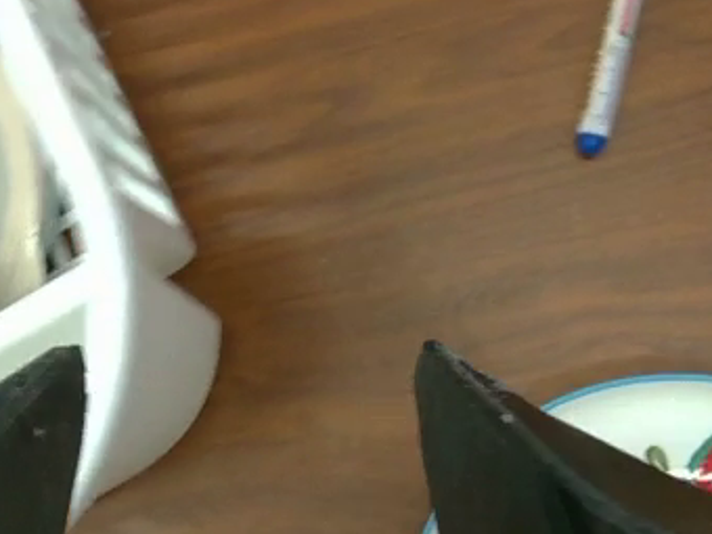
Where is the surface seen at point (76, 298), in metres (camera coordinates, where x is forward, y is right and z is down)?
(0.271, -0.095, 0.011)

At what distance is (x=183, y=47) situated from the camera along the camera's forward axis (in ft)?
1.271

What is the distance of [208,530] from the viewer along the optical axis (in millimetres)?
356

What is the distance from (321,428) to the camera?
35.4 cm

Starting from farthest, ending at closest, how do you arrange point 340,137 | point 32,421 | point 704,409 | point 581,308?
point 340,137 > point 581,308 > point 704,409 > point 32,421

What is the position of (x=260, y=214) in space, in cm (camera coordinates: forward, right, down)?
(37.0, -4.3, -2.4)

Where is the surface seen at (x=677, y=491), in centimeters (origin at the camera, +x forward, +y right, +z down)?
(9.5, 3.5, 2.5)

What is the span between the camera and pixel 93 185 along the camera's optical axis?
0.684 ft

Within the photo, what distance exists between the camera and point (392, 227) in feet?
1.179

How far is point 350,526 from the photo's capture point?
13.64 inches

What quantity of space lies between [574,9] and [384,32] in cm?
8.0

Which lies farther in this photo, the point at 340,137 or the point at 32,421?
the point at 340,137

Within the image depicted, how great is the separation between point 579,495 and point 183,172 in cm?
31.7

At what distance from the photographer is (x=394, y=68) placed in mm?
368

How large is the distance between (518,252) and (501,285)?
15 millimetres

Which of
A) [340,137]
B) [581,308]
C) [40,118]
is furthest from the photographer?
[340,137]

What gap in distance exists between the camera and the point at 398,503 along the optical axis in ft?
1.130

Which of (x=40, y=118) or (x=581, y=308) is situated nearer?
(x=40, y=118)

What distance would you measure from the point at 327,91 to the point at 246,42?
0.155 feet

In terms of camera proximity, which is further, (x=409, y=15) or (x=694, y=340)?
(x=409, y=15)

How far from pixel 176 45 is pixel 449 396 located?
30.4 centimetres

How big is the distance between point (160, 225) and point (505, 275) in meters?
0.143

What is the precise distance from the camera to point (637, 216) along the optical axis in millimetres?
344
